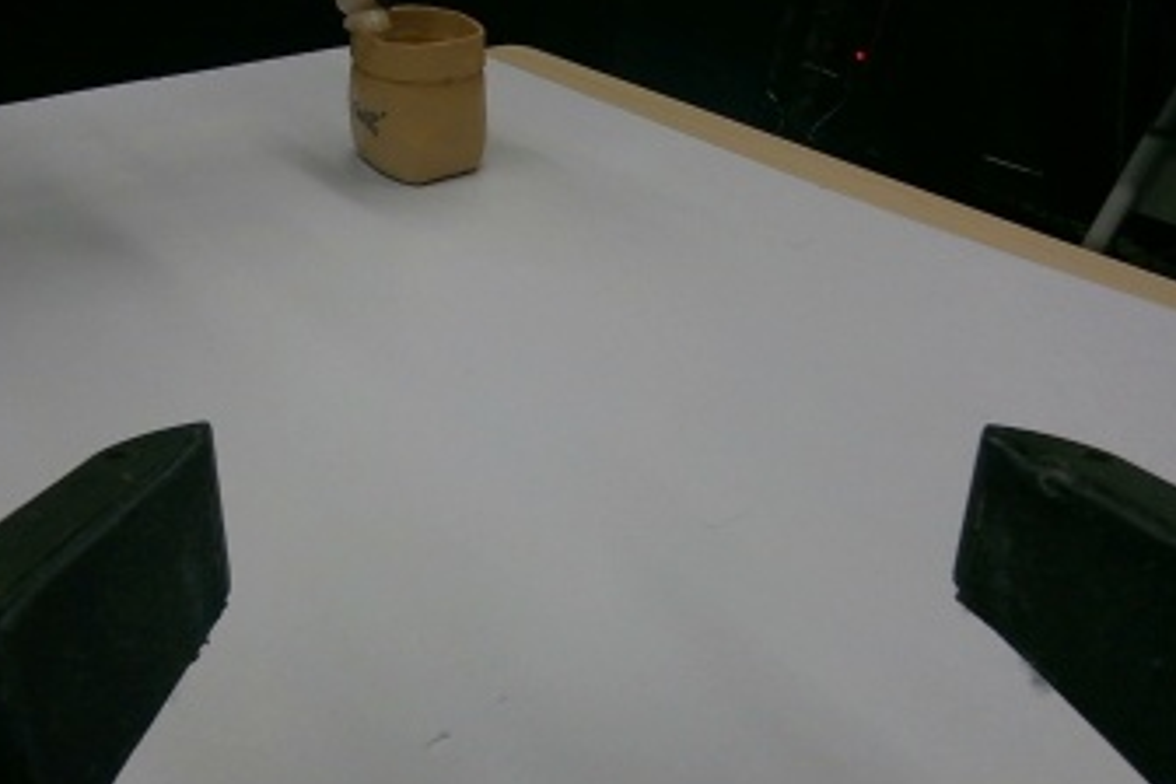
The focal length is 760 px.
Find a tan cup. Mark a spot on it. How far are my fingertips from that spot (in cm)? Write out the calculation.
Where the fingertips would meet: at (584, 445), depth ≈ 11.2 cm
Tan cup: at (418, 61), depth ≈ 38.8 cm
Forward = object depth - fingertip depth = 38.8 - 11.2 = 27.6 cm
Right of the fingertips ≈ -6.3 cm
Down from the fingertips ≈ -18.0 cm
Distance = √(forward² + right² + down²) = √(27.6² + (-6.3)² + (-18.0)²) = 33.5 cm
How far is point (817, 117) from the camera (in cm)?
188.2
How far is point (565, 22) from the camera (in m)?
1.449
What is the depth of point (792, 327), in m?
0.332
